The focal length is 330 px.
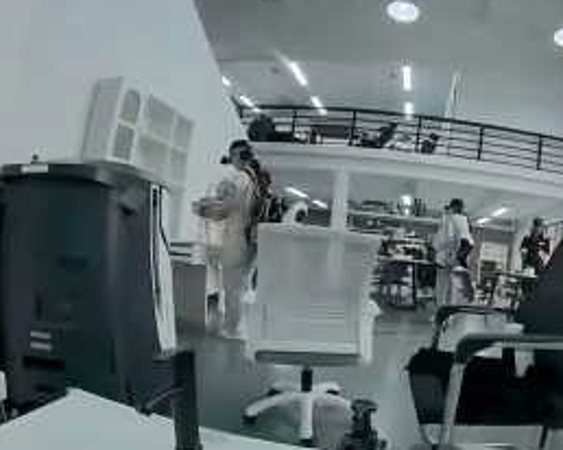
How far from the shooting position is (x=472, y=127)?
5.271 metres

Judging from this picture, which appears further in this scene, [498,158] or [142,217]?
[498,158]

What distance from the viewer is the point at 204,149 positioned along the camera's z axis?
3.758 metres

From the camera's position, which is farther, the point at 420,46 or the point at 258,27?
the point at 258,27

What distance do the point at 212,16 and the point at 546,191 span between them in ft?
24.230

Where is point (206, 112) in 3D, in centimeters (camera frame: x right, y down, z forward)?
(-84.1, -119.8, 375.9)

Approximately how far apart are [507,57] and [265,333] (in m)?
6.558

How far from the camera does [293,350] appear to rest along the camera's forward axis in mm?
1200

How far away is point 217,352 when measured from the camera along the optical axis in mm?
2311

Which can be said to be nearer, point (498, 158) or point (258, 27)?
point (498, 158)

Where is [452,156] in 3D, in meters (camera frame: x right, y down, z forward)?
(2.927, -1.330, 5.308)

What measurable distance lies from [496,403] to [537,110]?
6375mm

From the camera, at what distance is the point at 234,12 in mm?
6588

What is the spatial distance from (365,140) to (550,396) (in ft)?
19.684

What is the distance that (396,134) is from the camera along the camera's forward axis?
6.133 meters

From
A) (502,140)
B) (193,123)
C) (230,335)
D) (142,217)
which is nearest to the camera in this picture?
(142,217)

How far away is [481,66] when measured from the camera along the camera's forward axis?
521.8cm

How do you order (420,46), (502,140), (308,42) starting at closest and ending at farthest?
(502,140)
(420,46)
(308,42)

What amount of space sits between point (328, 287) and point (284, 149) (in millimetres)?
5496

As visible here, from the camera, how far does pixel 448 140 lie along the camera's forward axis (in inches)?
217.23

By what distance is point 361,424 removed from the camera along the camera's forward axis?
38.6 cm

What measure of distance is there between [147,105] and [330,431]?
106.93 inches

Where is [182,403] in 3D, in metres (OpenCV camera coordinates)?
(-0.169, 0.263, 0.493)
